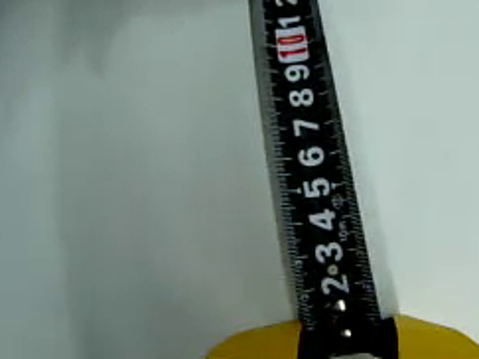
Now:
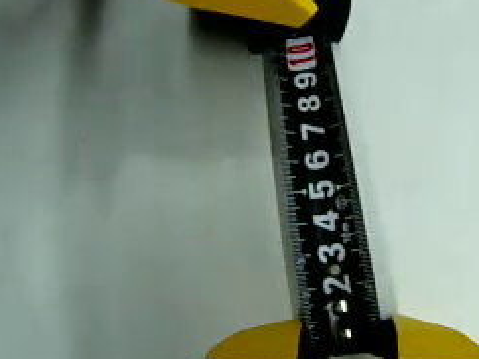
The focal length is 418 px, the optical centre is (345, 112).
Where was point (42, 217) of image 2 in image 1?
[39, 97]
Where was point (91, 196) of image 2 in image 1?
[87, 69]
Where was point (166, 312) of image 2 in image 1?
[148, 162]
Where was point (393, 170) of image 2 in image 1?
[358, 18]
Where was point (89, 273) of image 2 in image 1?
[79, 137]
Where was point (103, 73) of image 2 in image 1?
out of view
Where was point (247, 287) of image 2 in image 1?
[225, 127]
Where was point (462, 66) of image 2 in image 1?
out of view
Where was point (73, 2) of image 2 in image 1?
out of view
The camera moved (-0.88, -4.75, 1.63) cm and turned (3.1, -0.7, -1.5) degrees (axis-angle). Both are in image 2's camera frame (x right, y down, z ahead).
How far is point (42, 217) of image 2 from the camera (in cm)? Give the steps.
Match in image 1: (39, 97)
Lens distortion: too large to triangulate
Depth by eye ≈ 14.1 cm
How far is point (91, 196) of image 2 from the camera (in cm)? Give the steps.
Match in image 1: (87, 69)
Lens distortion: too large to triangulate
Depth by eye ≈ 14.4 cm
